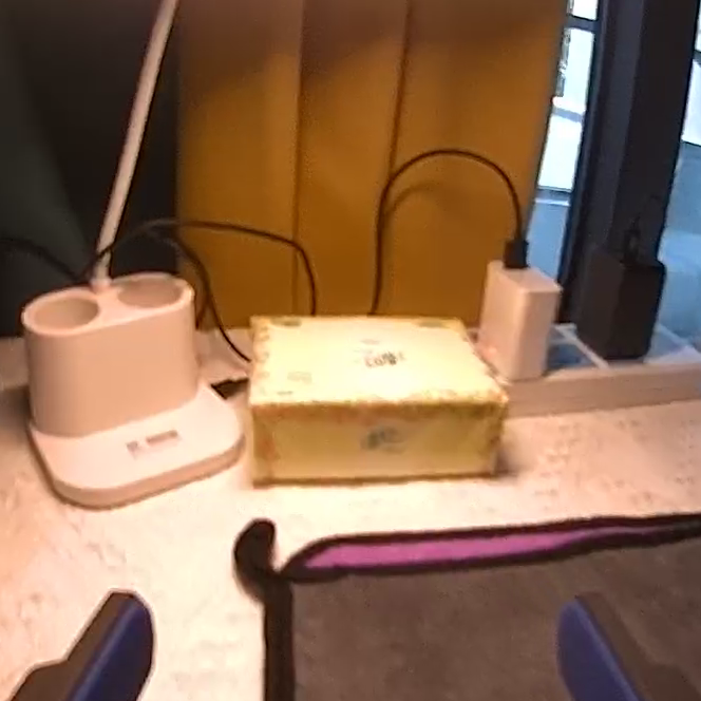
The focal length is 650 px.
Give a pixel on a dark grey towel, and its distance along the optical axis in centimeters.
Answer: (524, 684), 21.1 cm
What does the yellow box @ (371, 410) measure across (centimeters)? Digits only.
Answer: 12.0
